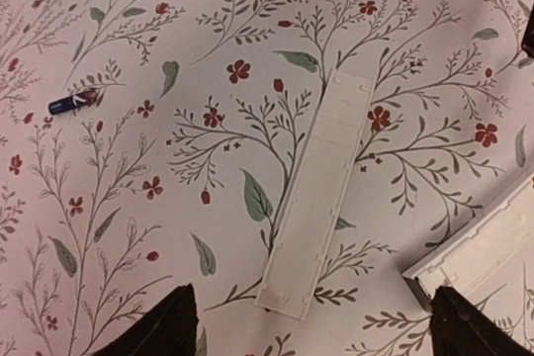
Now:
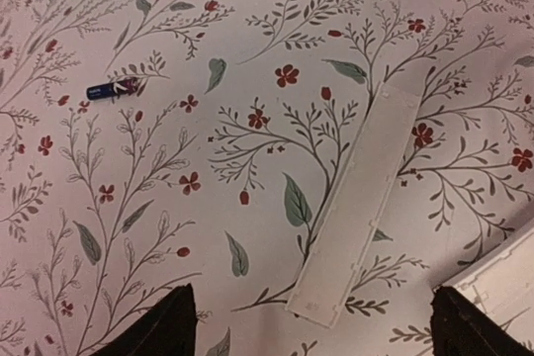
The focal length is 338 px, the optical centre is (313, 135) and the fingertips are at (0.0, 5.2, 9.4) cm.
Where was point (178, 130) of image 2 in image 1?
[137, 136]
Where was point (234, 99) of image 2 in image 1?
[189, 100]
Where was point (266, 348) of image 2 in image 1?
[242, 344]
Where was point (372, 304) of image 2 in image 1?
[341, 292]
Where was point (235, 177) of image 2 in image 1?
[195, 177]
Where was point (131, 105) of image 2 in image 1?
[91, 116]
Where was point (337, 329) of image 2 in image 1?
[309, 320]
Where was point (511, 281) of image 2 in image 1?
[482, 259]
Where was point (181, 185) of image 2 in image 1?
[144, 190]
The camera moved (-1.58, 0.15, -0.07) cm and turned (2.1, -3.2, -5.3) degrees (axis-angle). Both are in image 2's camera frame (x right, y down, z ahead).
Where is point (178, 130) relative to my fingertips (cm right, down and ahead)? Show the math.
In image 1: (137, 136)
Lens distortion: too large to triangulate
Depth by eye ~ 20.8 cm
Right of the camera ~ -8.8 cm
Down from the camera ~ -0.4 cm
From the fingertips = (right, down, depth) - fingertips = (-8.8, -0.4, 20.8) - (0.0, 5.2, 9.4) = (-8.8, -5.6, 11.4) cm
Would closing now pinch that exact spot? no
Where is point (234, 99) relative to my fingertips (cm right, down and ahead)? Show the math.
In image 1: (189, 100)
Lens distortion: too large to triangulate
Depth by eye ~ 21.5 cm
Right of the camera = (x - centre x) * depth / focal length = (234 - 313) * 21.5 / 338 = -5.0 cm
Down from the camera = (y - centre y) * depth / focal length = (99 - 135) * 21.5 / 338 = -2.3 cm
From the fingertips = (right, down, depth) - fingertips = (-5.0, -2.3, 21.5) - (0.0, 5.2, 9.4) = (-5.0, -7.5, 12.1) cm
Would closing now pinch that exact spot? no
